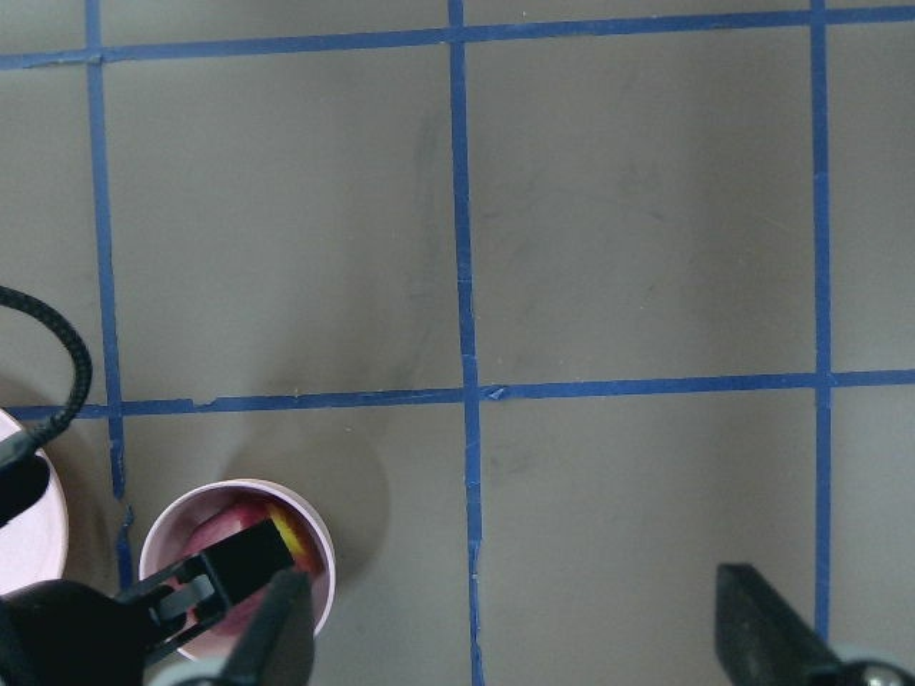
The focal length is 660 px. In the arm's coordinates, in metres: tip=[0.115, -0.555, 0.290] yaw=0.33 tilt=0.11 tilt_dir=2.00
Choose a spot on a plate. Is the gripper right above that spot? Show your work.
Plate: pixel (33, 539)
Spot straight below the gripper: (487, 432)
Offset right in the image ≈ -0.312 m
Offset up in the image ≈ -0.069 m
Image right, in the arm's axes = (cos(yaw), sin(yaw)) = (cos(0.33), sin(0.33)) = (0.946, 0.324)
Image up, in the arm's axes = (-sin(yaw), cos(yaw)) = (-0.324, 0.946)
Move = offset right × image right + offset up × image up = -0.312 × (0.946, 0.324) + (-0.069) × (-0.324, 0.946) = (-0.273, -0.166) m
Target = tip + move = (0.115, -0.555) + (-0.273, -0.166) = (-0.158, -0.721) m
Length of the move = √((-0.273)² + (-0.166)²) = 0.320 m
Lined up (within 0.02 m)? 0.320 ≥ 0.02, so no
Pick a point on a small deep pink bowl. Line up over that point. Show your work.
Small deep pink bowl: pixel (169, 532)
Spot straight below the gripper: (487, 432)
Offset right in the image ≈ -0.198 m
Offset up in the image ≈ -0.053 m
Image right, in the arm's axes = (cos(yaw), sin(yaw)) = (cos(0.33), sin(0.33)) = (0.946, 0.324)
Image up, in the arm's axes = (-sin(yaw), cos(yaw)) = (-0.324, 0.946)
Move = offset right × image right + offset up × image up = -0.198 × (0.946, 0.324) + (-0.053) × (-0.324, 0.946) = (-0.170, -0.114) m
Target = tip + move = (0.115, -0.555) + (-0.170, -0.114) = (-0.055, -0.669) m
Length of the move = √((-0.170)² + (-0.114)²) = 0.205 m
Lined up to begin with (within 0.02 m)? 0.205 ≥ 0.02, so no
